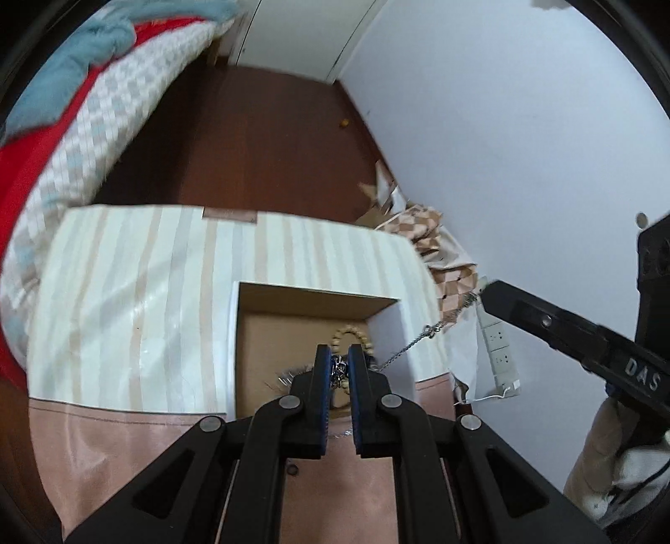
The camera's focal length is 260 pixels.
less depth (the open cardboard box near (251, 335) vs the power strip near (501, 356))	The open cardboard box
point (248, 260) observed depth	0.291 m
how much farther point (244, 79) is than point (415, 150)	0.192 m
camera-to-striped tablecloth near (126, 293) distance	0.205 m
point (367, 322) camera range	0.324 m
